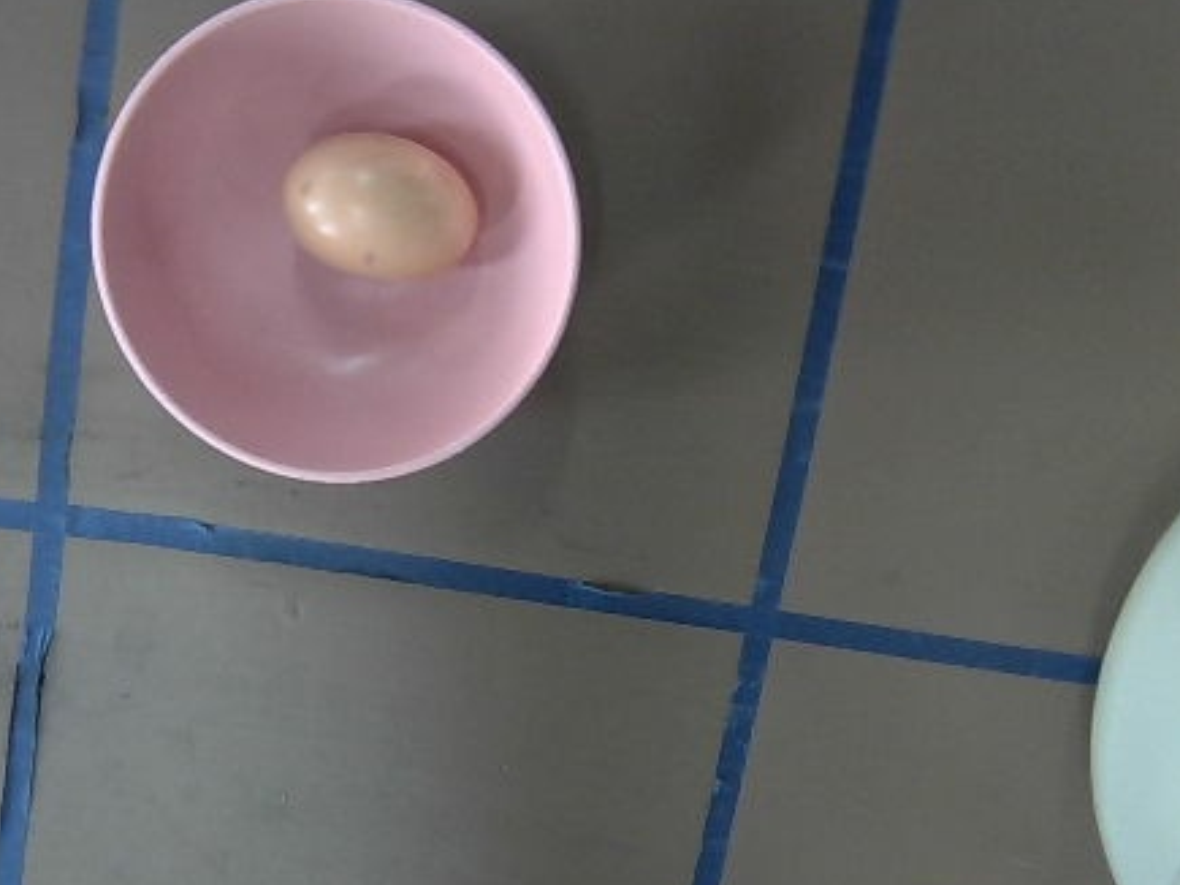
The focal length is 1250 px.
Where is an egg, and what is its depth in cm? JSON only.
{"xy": [375, 204], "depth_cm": 36.1}
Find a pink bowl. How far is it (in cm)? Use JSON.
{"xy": [329, 375], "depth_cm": 39.5}
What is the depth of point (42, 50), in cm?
38.9
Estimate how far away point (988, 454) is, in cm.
42.1
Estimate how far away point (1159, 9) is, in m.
0.40
